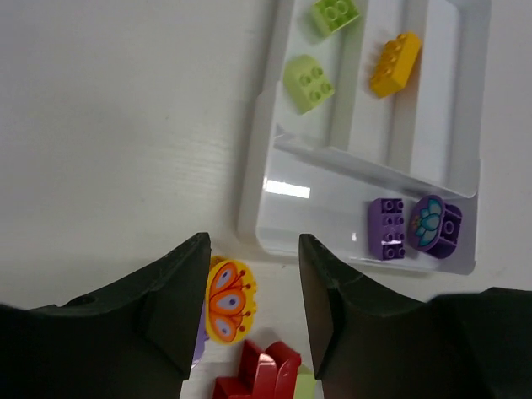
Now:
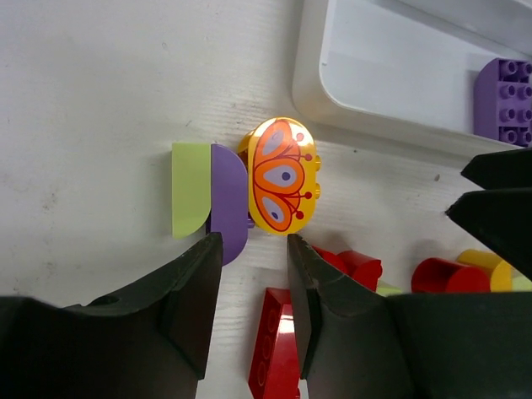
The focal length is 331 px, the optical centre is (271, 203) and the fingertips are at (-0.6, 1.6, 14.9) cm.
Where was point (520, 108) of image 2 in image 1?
[396, 232]
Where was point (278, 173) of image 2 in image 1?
[227, 300]
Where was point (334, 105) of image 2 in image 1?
[266, 252]
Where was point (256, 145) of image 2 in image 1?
[212, 281]
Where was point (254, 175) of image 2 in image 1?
[209, 304]
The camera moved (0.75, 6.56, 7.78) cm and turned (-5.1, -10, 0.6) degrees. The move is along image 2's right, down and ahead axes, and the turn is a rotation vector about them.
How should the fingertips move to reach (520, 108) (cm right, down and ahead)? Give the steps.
In image 1: (396, 232)
Lens distortion: small
Without the rotation = (396, 232) rotated by (5.1, 10, -0.6) degrees = (467, 202)
Parallax in y = 202 - 108 = 94 px
Pixels from centre = 202 - 203 = -1 px
Depth = (focal length * move down - pixels from centre * move ahead) / parallax = (331 * 6.56 - (-1) * 7.78) / 94 = (2171.36 - (-7.78)) / 94 = 2179.14 / 94 = 23.2 cm
Right of the camera: about 17.7 cm
Down from the camera: about -6.8 cm
Offset = (right, down, depth) - fingertips = (17.7, -6.8, 23.2) - (-0.6, 1.6, 14.9) = (18.3, -8.4, 8.3) cm
Would closing now pinch that exact spot? no
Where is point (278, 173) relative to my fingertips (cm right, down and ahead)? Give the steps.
In image 1: (227, 300)
Lens distortion: small
Without the rotation = (227, 300) rotated by (5.1, 10, -0.6) degrees = (286, 268)
Parallax in y = 268 - 173 = 95 px
Pixels from centre = 268 - 203 = 65 px
Depth = (focal length * move down - pixels from centre * move ahead) / parallax = (331 * 6.56 - 65 * 7.78) / 95 = (2171.36 - 505.7) / 95 = 1665.66 / 95 = 17.5 cm
Right of the camera = (x - centre x) * depth / focal length = (278 - 271) * 17.5 / 331 = 0.4 cm
Down from the camera = (y - centre y) * depth / focal length = (173 - 203) * 17.5 / 331 = -1.6 cm
Offset = (right, down, depth) - fingertips = (0.4, -1.6, 17.5) - (-0.6, 1.6, 14.9) = (1.0, -3.2, 2.6) cm
Would closing now pinch that exact spot? no
